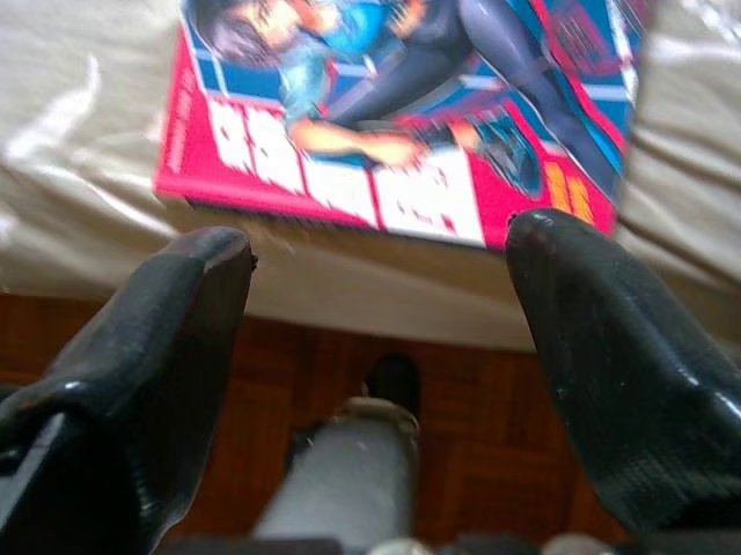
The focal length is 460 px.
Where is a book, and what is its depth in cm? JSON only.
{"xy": [433, 120], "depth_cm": 20.9}
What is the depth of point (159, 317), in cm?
6.2
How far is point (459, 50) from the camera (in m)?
0.207
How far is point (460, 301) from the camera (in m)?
0.233
